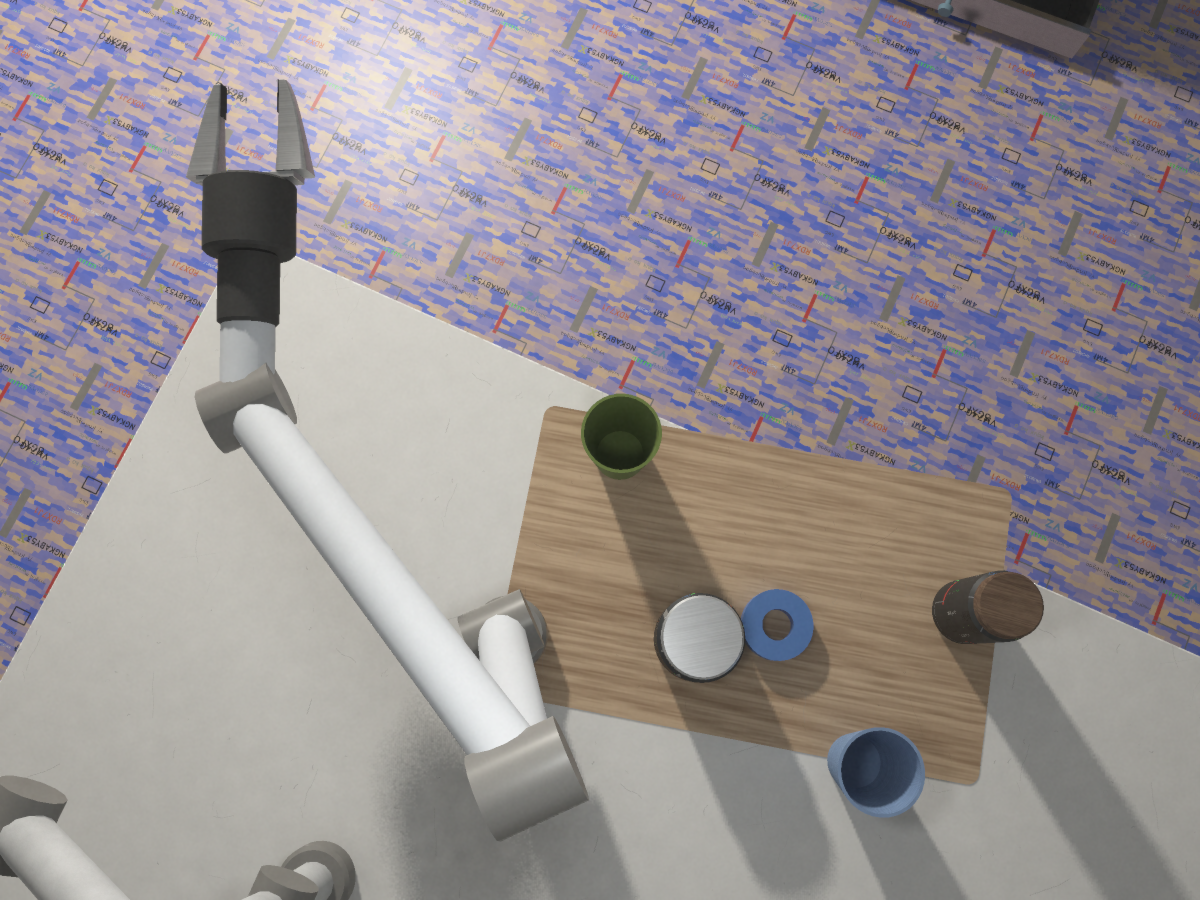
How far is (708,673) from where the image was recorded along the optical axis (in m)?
1.037

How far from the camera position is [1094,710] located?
112.4cm

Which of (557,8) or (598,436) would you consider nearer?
(598,436)

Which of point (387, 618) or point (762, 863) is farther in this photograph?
point (762, 863)

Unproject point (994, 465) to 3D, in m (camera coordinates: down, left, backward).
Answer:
(0.027, -0.676, -1.898)

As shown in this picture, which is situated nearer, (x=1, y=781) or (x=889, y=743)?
(x=1, y=781)

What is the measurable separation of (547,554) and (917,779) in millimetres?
420

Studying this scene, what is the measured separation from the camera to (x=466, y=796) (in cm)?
111.1

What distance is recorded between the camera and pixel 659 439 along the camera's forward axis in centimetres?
106.5

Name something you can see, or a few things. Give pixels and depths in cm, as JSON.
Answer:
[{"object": "jar", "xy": [699, 638], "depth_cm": 104.3}]

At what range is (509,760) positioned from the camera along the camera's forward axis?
2.302 feet

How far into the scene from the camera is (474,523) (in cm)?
116.3

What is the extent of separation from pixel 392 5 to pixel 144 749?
1480mm

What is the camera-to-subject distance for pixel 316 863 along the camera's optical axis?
1061 millimetres

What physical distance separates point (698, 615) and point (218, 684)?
1.635 feet

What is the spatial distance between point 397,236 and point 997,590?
1.318m

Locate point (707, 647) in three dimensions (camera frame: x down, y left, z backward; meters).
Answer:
(0.186, -0.101, -1.042)

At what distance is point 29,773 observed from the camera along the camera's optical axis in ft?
3.667
